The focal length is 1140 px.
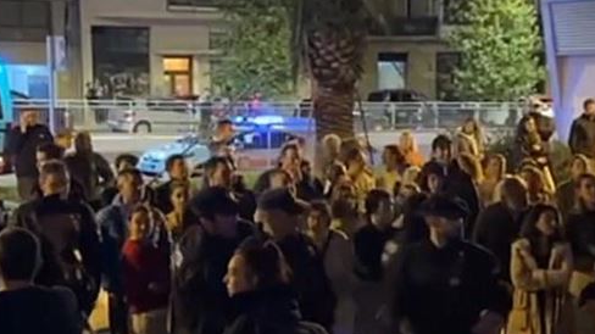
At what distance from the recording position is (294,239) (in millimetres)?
7286

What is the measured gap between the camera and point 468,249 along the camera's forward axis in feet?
20.7

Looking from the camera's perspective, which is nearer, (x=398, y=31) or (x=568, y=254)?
(x=568, y=254)

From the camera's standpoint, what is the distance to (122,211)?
9.15 m

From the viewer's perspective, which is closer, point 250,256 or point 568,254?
point 250,256

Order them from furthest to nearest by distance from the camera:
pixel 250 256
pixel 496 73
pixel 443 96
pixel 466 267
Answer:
pixel 443 96 → pixel 496 73 → pixel 466 267 → pixel 250 256

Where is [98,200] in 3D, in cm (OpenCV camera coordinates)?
(-189, 32, 1095)

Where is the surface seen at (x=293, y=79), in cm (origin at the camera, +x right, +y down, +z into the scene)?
(-8, -171, 2266)

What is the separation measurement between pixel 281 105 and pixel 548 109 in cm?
826

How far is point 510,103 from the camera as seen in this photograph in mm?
42857

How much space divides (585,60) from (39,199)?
1706 cm

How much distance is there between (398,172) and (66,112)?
81.7 feet

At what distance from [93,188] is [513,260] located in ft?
16.2

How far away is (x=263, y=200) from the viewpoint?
295 inches

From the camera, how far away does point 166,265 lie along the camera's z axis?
8.10m

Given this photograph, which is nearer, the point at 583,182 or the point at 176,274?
the point at 176,274

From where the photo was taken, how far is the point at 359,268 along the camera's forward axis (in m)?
8.70

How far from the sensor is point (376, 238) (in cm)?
881

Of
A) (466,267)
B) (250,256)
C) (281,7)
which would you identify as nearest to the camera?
(250,256)

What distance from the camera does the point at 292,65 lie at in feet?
71.0

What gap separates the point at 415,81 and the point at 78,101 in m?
20.2

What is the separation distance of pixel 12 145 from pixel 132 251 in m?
6.11

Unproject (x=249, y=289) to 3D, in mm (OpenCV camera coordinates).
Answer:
(-214, 547, 5092)
